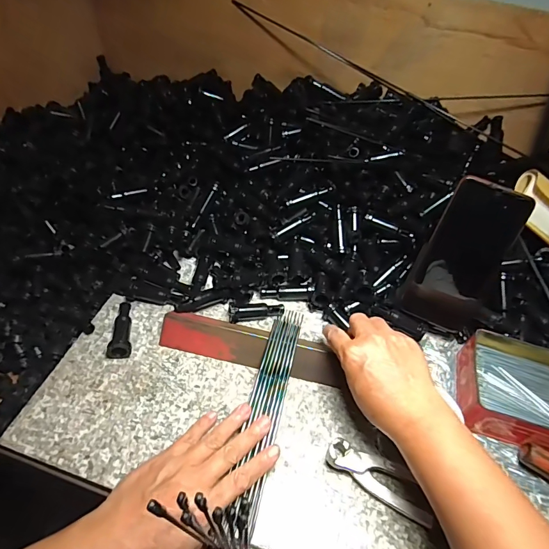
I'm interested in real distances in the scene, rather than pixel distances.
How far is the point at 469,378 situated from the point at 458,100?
1.383 feet

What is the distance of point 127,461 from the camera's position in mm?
363

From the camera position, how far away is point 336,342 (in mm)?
387

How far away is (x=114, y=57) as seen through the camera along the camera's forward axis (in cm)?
70.9

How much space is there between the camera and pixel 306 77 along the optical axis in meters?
0.63

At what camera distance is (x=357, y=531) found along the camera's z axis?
343mm

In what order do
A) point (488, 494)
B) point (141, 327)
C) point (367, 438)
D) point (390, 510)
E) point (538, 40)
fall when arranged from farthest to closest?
point (538, 40), point (141, 327), point (367, 438), point (390, 510), point (488, 494)

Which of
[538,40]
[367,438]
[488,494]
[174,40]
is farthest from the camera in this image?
[174,40]

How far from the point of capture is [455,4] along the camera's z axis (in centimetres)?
53.0

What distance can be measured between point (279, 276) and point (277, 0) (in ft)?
1.36

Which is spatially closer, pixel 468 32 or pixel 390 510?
pixel 390 510

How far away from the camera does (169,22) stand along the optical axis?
0.65 m

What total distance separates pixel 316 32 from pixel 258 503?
2.034ft

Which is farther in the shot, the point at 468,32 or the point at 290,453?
the point at 468,32

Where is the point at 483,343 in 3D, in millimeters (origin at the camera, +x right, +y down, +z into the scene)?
(237, 78, 450)

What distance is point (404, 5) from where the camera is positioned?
54.5cm

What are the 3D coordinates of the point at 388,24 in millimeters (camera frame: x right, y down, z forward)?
(161, -355, 563)

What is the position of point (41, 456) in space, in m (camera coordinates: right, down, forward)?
(-0.211, 0.165, 0.360)

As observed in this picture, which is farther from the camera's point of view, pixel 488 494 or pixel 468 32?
pixel 468 32

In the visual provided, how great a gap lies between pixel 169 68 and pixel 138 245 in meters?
0.38

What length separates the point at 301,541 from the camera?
335mm

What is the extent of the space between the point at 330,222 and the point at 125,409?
1.068 ft

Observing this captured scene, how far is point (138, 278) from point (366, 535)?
36.2 centimetres
